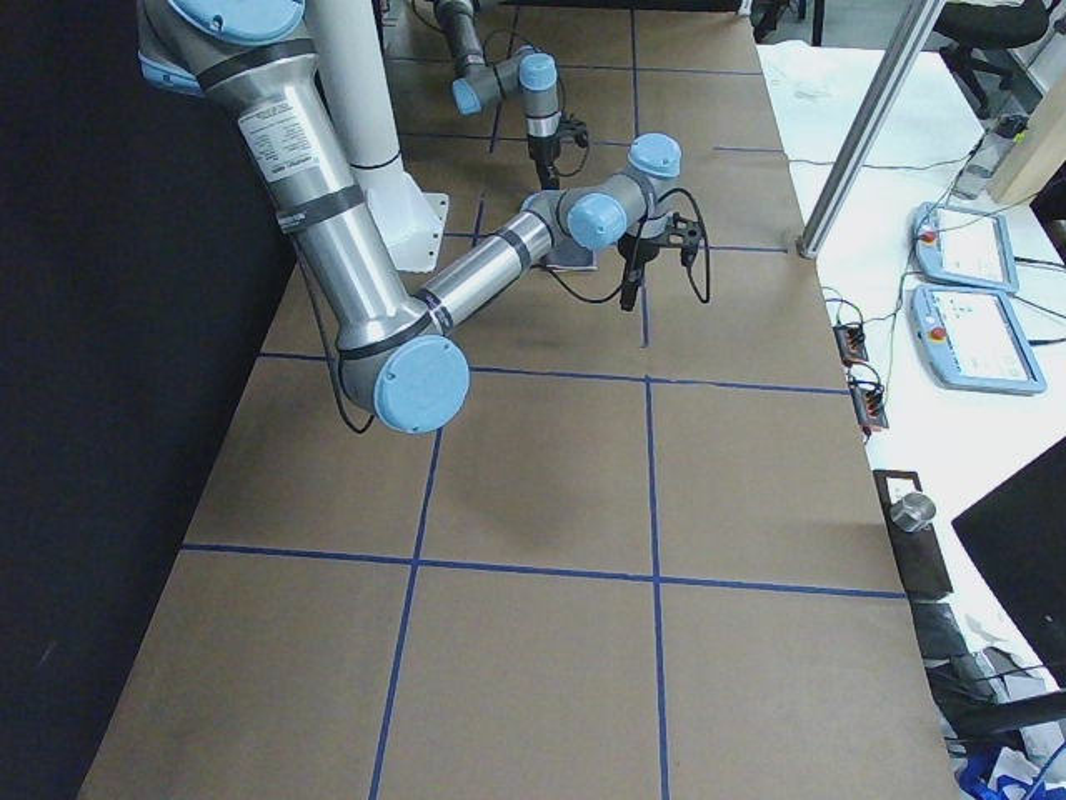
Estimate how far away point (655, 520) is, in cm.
106.1
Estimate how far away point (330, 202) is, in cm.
62.4
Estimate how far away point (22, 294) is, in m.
0.76
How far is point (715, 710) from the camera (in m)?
0.90
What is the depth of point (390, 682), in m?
0.92
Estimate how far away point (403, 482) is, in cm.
111.0
